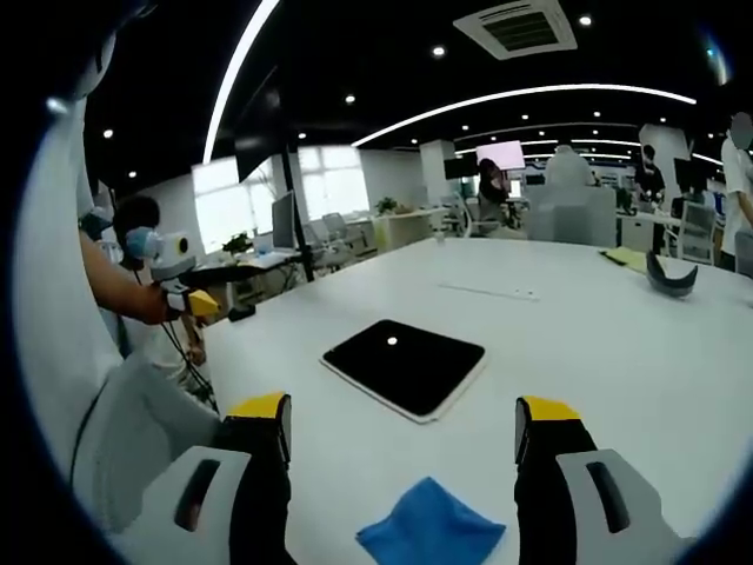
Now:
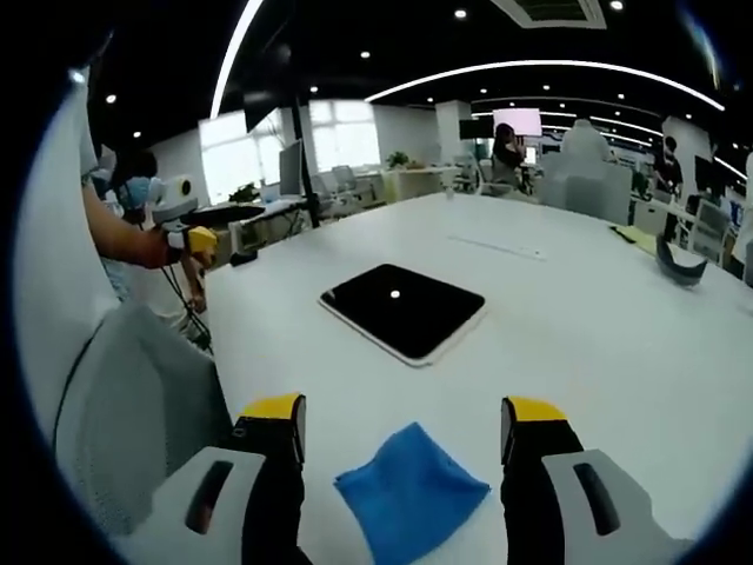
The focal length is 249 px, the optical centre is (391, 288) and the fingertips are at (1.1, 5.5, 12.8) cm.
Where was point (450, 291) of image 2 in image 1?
[450, 344]
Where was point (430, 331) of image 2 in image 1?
[433, 387]
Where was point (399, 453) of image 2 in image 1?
[415, 506]
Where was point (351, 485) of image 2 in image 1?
[372, 539]
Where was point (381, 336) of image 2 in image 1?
[386, 394]
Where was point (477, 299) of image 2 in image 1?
[477, 350]
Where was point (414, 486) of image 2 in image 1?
[432, 535]
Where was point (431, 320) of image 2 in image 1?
[433, 376]
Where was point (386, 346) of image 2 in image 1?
[391, 404]
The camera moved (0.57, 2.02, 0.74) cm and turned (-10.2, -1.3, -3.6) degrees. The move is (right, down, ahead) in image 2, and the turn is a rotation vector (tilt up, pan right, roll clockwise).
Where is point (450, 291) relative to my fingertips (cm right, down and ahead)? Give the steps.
In image 1: (450, 344)
Lens distortion: too large to triangulate
Estimated depth ≈ 37.9 cm
Right of the camera = (x − centre x) × depth ÷ focal length = (450 − 391) × 37.9 ÷ 249 = 9.0 cm
Down from the camera = (y − centre y) × depth ÷ focal length = (291 − 288) × 37.9 ÷ 249 = 0.5 cm
Offset = (right, down, depth) − fingertips = (9.0, 0.5, 37.9) − (1.1, 5.5, 12.8) = (7.9, -5.0, 25.1) cm
Would the fingertips close on that exact spot? no
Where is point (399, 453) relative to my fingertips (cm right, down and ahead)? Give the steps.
In image 1: (415, 506)
Lens distortion: too large to triangulate
Estimated depth ≈ 15.4 cm
Right of the camera ≈ 0.6 cm
Down from the camera ≈ 12.2 cm
Offset = (right, down, depth) − fingertips = (0.6, 12.2, 15.4) − (1.1, 5.5, 12.8) = (-0.5, 6.7, 2.6) cm
Would the fingertips close on that exact spot? no
